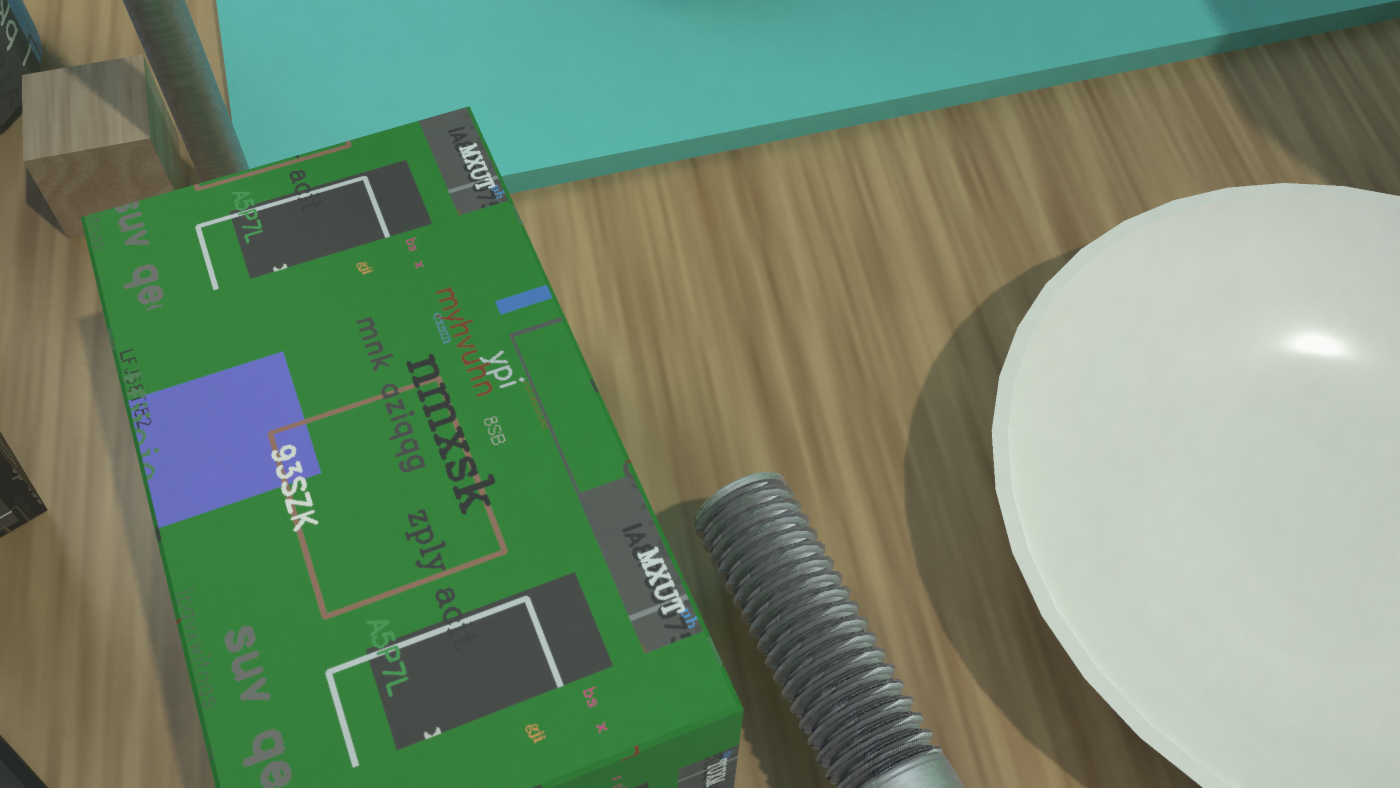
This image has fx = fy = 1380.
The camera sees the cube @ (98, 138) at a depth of 30.1 cm.
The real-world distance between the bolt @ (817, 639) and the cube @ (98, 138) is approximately 19.2 cm.
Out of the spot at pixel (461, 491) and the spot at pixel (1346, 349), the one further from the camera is the spot at pixel (1346, 349).
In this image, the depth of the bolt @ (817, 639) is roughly 23.5 cm.
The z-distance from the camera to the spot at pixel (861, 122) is 34.3 cm.
